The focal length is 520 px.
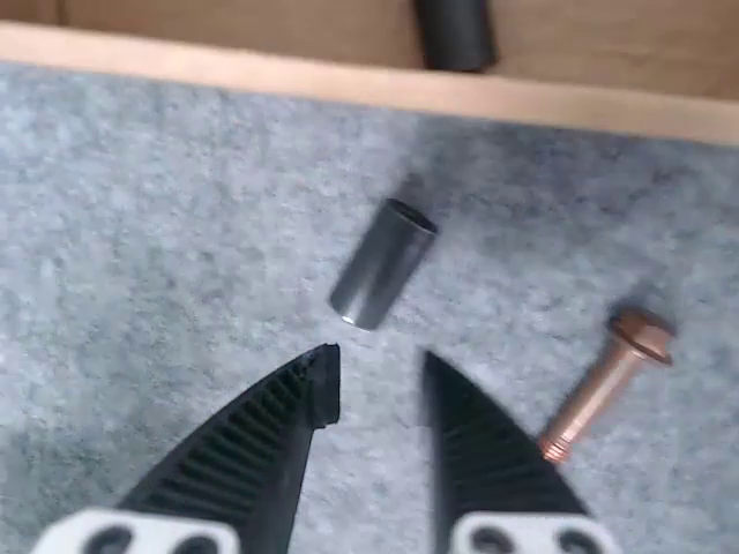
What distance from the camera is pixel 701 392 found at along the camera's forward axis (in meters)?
0.16

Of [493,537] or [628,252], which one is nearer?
[493,537]

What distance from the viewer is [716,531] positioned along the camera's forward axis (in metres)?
0.18

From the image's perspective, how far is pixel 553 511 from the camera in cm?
8.0

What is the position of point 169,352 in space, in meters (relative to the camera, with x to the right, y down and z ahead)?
(-0.068, 0.024, 0.169)

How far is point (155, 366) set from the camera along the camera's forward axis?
171mm

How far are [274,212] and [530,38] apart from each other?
0.08 m

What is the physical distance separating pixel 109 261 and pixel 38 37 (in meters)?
0.09

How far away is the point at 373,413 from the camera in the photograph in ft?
0.57

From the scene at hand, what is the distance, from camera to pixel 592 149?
142 millimetres

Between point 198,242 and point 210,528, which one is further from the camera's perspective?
point 198,242

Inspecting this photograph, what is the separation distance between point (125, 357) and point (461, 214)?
11.7 cm

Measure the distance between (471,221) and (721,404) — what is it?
0.326ft

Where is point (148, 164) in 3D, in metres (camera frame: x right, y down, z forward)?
(-0.067, -0.032, 0.150)

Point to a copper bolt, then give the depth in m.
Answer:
[601, 386], 0.153 m

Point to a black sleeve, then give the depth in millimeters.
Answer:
(381, 266), 140 millimeters

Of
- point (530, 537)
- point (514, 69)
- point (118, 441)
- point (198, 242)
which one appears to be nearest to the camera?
point (530, 537)

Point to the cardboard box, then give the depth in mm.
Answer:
[348,88], 76 mm

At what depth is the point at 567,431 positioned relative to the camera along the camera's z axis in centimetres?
16.0

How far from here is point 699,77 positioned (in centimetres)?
13.4
